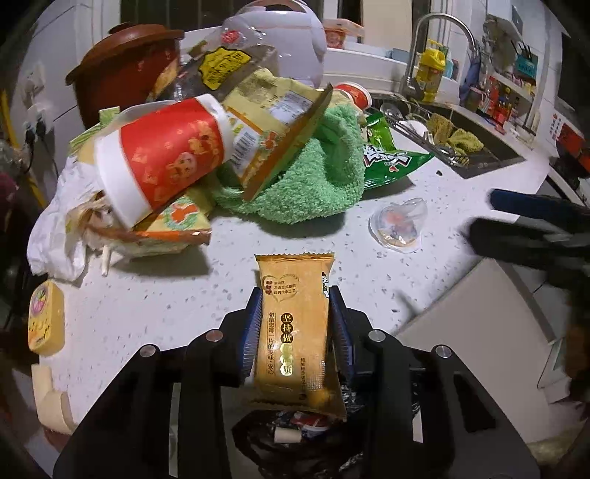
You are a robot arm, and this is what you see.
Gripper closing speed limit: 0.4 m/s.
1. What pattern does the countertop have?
Grey speckles on white
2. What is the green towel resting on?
The green towel is on the white speckled countertop.
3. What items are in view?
Paper cups, snack wrappers, green towel, sink, faucet, black bag
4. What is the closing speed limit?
The gripper closing speed limit is 0.4 m/s.
5. How far back from the lens is the tabletop at (148, 295)? Roughly is fine.
Approx. 0.13 meters
6. Can you tell how far the flat orange snack wrapper at (293, 324) is from the camera? Roughly is fine.
Approx. 0.10 meters
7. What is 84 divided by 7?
12
